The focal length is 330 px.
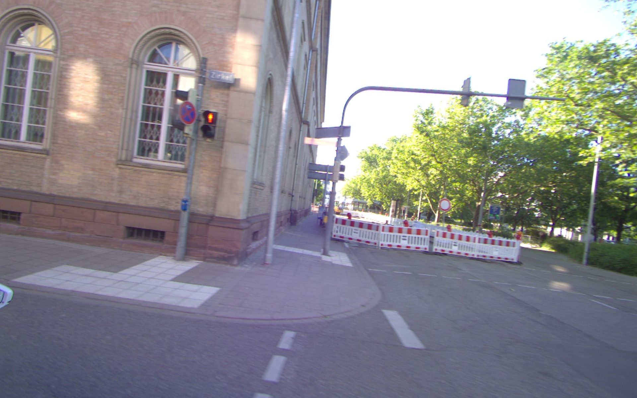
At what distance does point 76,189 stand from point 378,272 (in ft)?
23.7

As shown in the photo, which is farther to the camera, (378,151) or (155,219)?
(378,151)

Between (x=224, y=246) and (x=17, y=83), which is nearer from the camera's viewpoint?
(x=224, y=246)

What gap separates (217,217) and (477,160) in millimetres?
26896

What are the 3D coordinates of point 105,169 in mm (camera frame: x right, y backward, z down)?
(-4506, -6876, -774)

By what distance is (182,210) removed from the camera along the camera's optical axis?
6542 millimetres

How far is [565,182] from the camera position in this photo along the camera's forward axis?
27924 millimetres

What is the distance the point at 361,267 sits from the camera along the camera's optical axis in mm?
9283

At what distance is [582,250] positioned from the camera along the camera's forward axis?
21.1 m

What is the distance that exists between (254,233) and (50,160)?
4.74m

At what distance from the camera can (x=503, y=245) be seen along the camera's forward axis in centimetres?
1496

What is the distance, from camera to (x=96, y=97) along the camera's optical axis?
6822 mm

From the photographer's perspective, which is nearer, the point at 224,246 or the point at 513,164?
the point at 224,246

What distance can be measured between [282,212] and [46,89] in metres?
9.25

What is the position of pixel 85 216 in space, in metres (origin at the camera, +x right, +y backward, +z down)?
(-4.86, -6.78, 0.18)

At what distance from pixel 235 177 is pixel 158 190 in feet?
5.47

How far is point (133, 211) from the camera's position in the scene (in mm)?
6770

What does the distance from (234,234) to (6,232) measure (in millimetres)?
4661

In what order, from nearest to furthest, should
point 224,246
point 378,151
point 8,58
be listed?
point 224,246
point 8,58
point 378,151

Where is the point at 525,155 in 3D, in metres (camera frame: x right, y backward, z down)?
(16.80, -26.82, -4.16)

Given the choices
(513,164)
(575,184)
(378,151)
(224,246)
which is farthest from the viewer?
(378,151)

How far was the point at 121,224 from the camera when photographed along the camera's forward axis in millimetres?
6795

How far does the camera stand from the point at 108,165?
6880 millimetres
